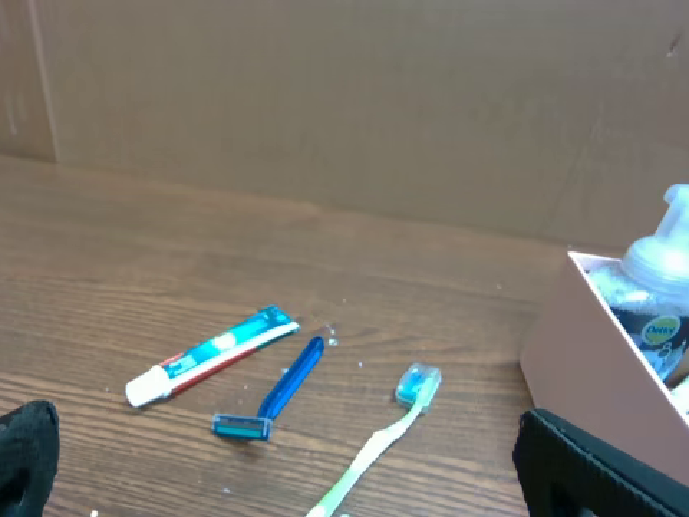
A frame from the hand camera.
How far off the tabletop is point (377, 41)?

20.3 centimetres

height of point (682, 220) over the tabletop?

14.9 centimetres

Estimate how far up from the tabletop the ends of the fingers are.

16.5 centimetres

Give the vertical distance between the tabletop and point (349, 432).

0.0 centimetres

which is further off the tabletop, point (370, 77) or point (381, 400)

Point (370, 77)

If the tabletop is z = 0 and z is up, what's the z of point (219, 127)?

8.3 centimetres

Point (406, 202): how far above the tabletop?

2.0 centimetres

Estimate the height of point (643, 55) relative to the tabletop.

22.1 centimetres

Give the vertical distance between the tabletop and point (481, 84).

17.3 centimetres

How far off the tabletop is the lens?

24.2 centimetres

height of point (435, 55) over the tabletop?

19.6 centimetres

